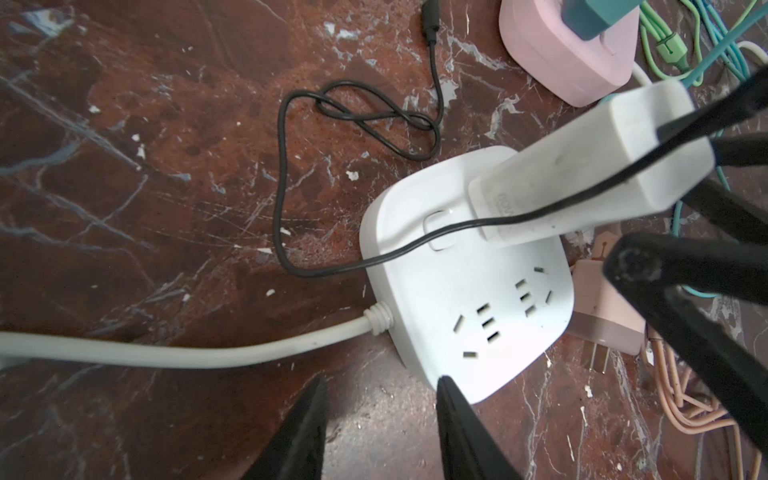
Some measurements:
Operator: If you slide a card upward over the picture from the bottom, which of the white plug at (x=582, y=166) or the white socket at (x=478, y=299) disappears later?
Robot: The white plug
Operator: If the photo were read like a map with north at the top, which of the white plug at (x=582, y=166) or the white socket at (x=478, y=299) would be further north?
Robot: The white plug
Operator: Would the horizontal pixel coordinate of the centre be smaller than that of the white plug at (x=582, y=166)?
Robot: Yes
Operator: A speaker who always confuses left and right asks for 'the left one' of the loose pink plug at (x=603, y=328) and the white socket at (x=478, y=299) in this picture. Which do they actually want, the loose pink plug at (x=603, y=328) or the white socket at (x=478, y=299)?
Robot: The loose pink plug
Operator: Is a small rightward camera yaw a good way to centre the pink socket at (x=569, y=54)?
Robot: Yes
Operator: A helper must lay a rope straight from the camera to one object. Which requires the shortest rope, the white socket at (x=478, y=299) or the white plug at (x=582, y=166)?
Robot: The white plug
